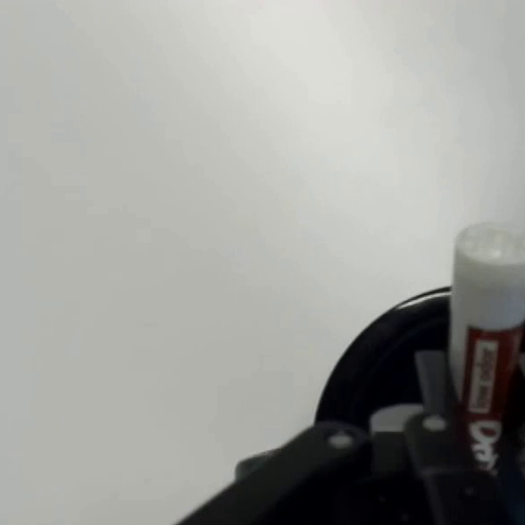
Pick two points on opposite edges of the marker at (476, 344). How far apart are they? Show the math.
Physical size ~ 1.6 cm
Edge pixels: (449, 340), (518, 352)
Size in the image = sqrt((518 - 449)**2 + (352 - 340)**2) = 70 px
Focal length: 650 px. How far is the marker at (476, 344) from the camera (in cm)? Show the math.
Depth = focal length * physical size / size in the image = 650 * 1.6 / 70 = 14.9 cm
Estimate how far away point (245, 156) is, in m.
0.30
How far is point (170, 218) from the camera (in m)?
0.30
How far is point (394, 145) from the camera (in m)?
0.30
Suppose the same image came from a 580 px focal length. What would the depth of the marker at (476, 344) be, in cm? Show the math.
Depth = focal length * physical size / size in the image = 580 * 1.6 / 70 = 13.3 cm
